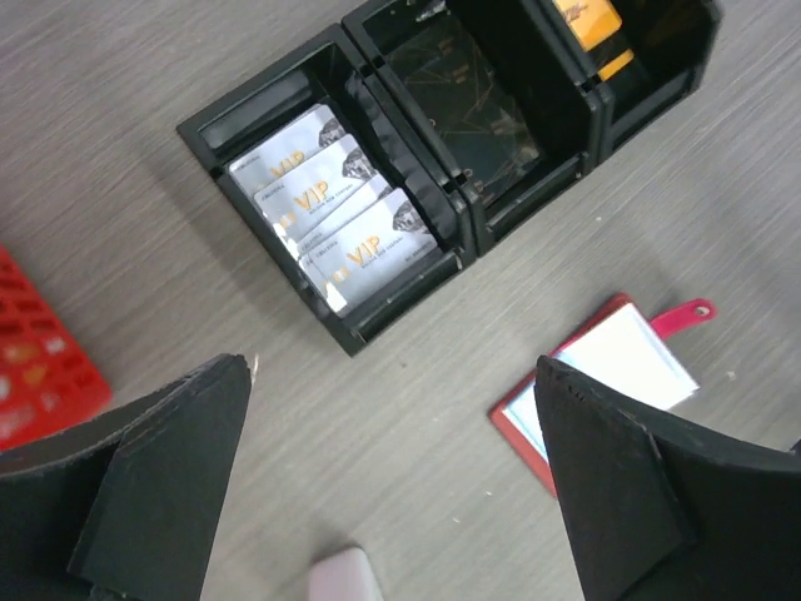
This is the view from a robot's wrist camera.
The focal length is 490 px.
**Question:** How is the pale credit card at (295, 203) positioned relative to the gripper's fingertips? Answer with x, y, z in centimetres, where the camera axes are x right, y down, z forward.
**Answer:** (-7.3, -9.0, 20.6)

